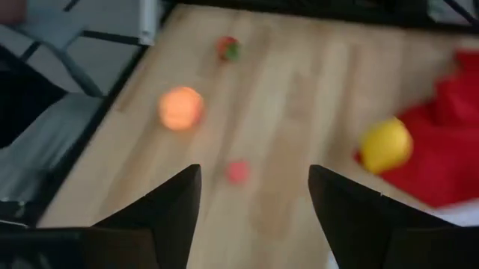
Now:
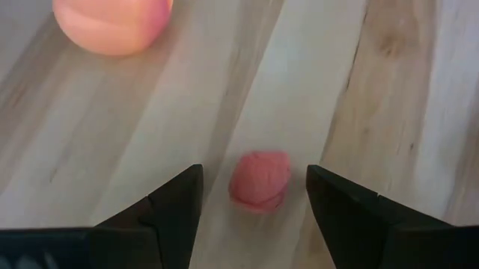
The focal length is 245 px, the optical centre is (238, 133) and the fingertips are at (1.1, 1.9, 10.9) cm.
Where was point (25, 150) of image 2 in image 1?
[146, 171]
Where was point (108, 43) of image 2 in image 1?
[178, 126]
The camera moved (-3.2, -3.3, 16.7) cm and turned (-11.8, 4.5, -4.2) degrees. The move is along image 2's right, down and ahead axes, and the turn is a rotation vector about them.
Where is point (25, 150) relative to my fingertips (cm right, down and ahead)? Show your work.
Match in image 1: (146, 171)
Lens distortion: small
Without the rotation = (146, 171) rotated by (11.8, -4.5, 4.2) degrees = (123, 113)
Disparity in x = 123 - 25 = 98 px
Pixels from centre = 123 - 238 = -115 px
Depth = (focal length * move right - pixels from centre * move ahead) / disparity = (245 * (-3.2) - (-115) * 16.7) / 98 = (-784 - (-1920.5)) / 98 = 1136.5 / 98 = 11.6 cm
Right of the camera = (x - centre x) * depth / focal length = (25 - 238) * 11.6 / 245 = -10.1 cm
Down from the camera = (y - centre y) * depth / focal length = (150 - 133) * 11.6 / 245 = 0.8 cm
Offset = (right, down, depth) - fingertips = (-10.1, 0.8, 11.6) - (1.1, 1.9, 10.9) = (-11.2, -1.1, 0.7) cm
Between the fingers? no
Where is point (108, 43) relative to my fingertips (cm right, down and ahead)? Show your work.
Match in image 1: (178, 126)
Lens distortion: small
Without the rotation = (178, 126) rotated by (11.8, -4.5, 4.2) degrees = (158, 68)
Disparity in x = 158 - 108 = 50 px
Pixels from centre = 158 - 238 = -80 px
Depth = (focal length * move right - pixels from centre * move ahead) / disparity = (245 * (-3.2) - (-80) * 16.7) / 50 = (-784 - (-1336)) / 50 = 552 / 50 = 11.0 cm
Right of the camera = (x - centre x) * depth / focal length = (108 - 238) * 11.0 / 245 = -5.8 cm
Down from the camera = (y - centre y) * depth / focal length = (43 - 133) * 11.0 / 245 = -4.0 cm
Offset = (right, down, depth) - fingertips = (-5.8, -4.0, 11.0) - (1.1, 1.9, 10.9) = (-6.9, -5.9, 0.1) cm
Between the fingers? no
